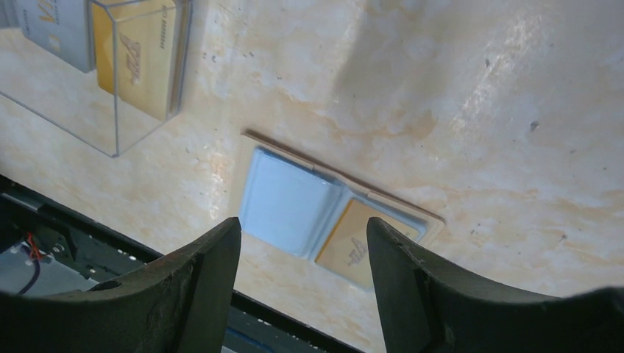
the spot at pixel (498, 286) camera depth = 7.4 cm
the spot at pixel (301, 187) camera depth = 23.6 cm
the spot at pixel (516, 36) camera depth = 14.8 cm
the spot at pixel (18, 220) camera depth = 42.7 cm
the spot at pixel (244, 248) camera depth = 32.0 cm
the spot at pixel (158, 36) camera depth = 19.9 cm
